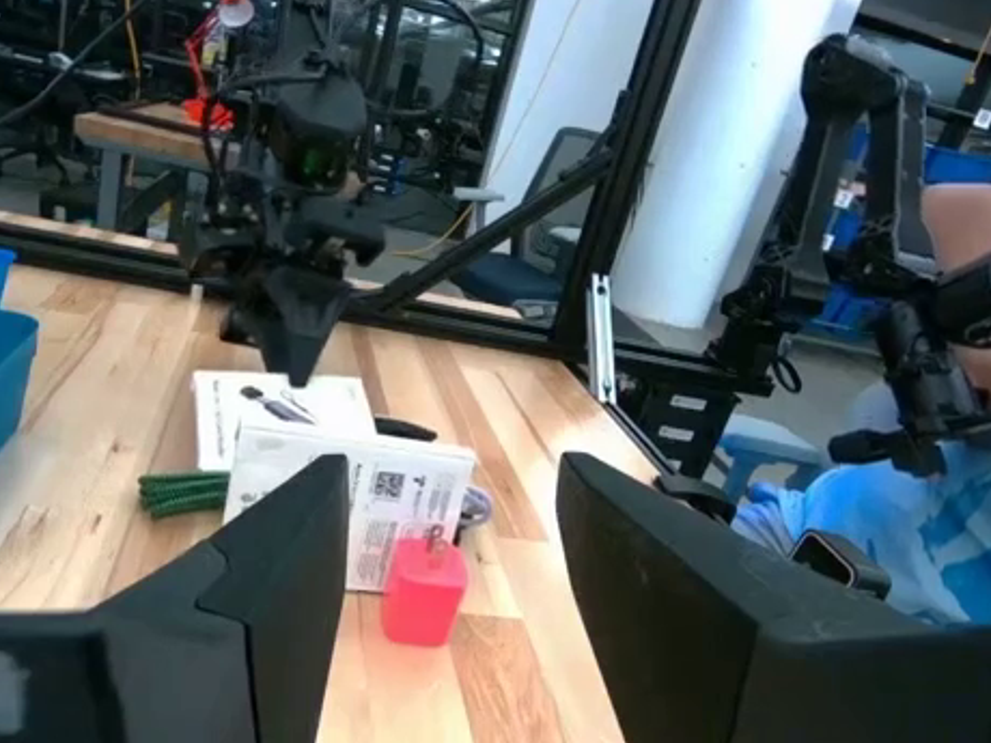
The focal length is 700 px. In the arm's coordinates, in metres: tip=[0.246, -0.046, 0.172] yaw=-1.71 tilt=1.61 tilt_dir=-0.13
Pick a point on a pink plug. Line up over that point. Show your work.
Pink plug: pixel (427, 573)
Where the gripper would land: below the image
Error right in the image ≈ 0.036 m
Error up in the image ≈ 0.181 m
Image right, in the arm's axes = (cos(yaw), sin(yaw)) = (cos(-1.71), sin(-1.71)) = (-0.139, -0.990)
Image up, in the arm's axes = (-sin(yaw), cos(yaw)) = (0.990, -0.139)
Move = error right · image right + error up · image up = 0.036 · (-0.139, -0.990) + 0.181 · (0.990, -0.139) = (0.174, -0.061) m
New position = tip + move = (0.246, -0.046) + (0.174, -0.061) = (0.420, -0.107) m
Distance to move = √(0.174² + (-0.061)²) = 0.184 m
Lined up to begin with (within 0.02 m)? 0.184 ≥ 0.02, so no
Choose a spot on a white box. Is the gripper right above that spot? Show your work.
White box: pixel (408, 474)
Where the gripper would land: below the image
Error right in the image ≈ 0.017 m
Error up in the image ≈ 0.200 m
Image right, in the arm's axes = (cos(yaw), sin(yaw)) = (cos(-1.71), sin(-1.71)) = (-0.139, -0.990)
Image up, in the arm's axes = (-sin(yaw), cos(yaw)) = (0.990, -0.139)
Move = error right · image right + error up · image up = 0.017 · (-0.139, -0.990) + 0.200 · (0.990, -0.139) = (0.196, -0.045) m
New position = tip + move = (0.246, -0.046) + (0.196, -0.045) = (0.442, -0.091) m
Distance to move = √(0.196² + (-0.045)²) = 0.201 m
Lined up (within 0.02 m)? 0.201 ≥ 0.02, so no
